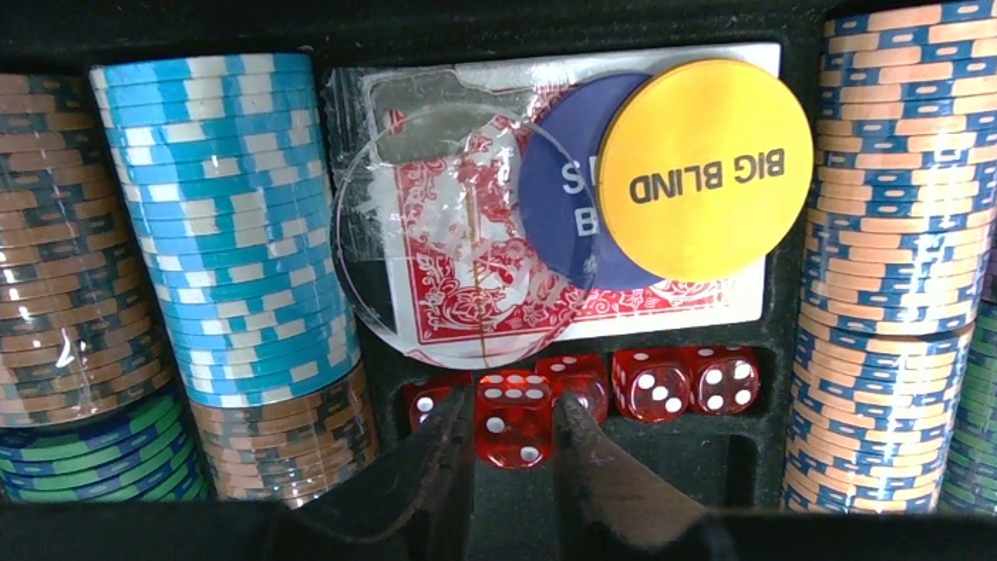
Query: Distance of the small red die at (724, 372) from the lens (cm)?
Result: ~16.0 cm
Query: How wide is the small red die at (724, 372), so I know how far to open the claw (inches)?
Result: ~0.7 in
